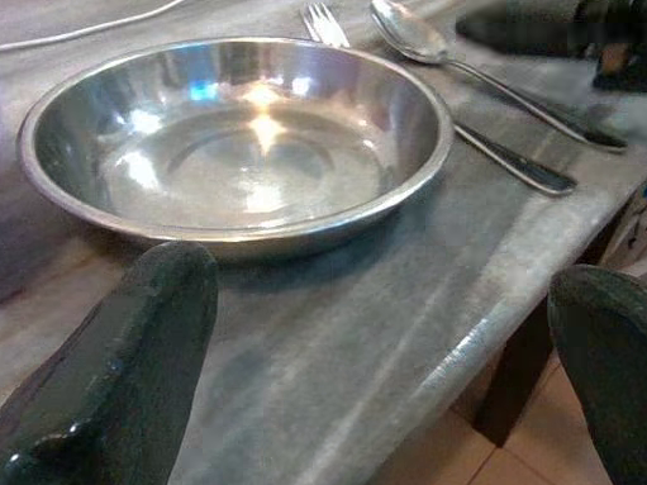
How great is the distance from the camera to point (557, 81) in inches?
11.88

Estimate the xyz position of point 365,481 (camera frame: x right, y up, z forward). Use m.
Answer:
(0.011, -0.060, 0.129)

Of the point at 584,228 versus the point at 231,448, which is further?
the point at 584,228

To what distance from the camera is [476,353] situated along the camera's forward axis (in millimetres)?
156

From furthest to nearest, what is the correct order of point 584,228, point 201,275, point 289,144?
point 289,144
point 584,228
point 201,275

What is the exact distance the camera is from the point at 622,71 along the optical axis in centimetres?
23.1

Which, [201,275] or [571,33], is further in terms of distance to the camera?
[571,33]

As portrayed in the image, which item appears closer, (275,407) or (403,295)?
(275,407)

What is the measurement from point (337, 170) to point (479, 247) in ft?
0.225

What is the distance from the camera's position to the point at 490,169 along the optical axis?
0.749 feet

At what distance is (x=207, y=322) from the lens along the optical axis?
0.098 metres

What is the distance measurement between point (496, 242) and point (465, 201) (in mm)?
26

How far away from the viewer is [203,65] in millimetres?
246

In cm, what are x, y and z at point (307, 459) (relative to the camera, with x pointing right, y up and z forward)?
(-0.4, -5.4, 12.9)

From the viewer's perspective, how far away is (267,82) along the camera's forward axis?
0.821ft

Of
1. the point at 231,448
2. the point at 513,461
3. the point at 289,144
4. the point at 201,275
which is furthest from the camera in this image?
the point at 513,461

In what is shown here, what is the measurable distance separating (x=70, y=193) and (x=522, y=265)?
158 millimetres

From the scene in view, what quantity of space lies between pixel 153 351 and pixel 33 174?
123mm

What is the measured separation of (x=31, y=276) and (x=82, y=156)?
4.9cm

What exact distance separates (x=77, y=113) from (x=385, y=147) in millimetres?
125

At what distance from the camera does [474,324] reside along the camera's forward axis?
0.535ft

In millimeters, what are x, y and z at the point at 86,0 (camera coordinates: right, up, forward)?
(-175, 179, 390)

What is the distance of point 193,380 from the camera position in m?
0.091
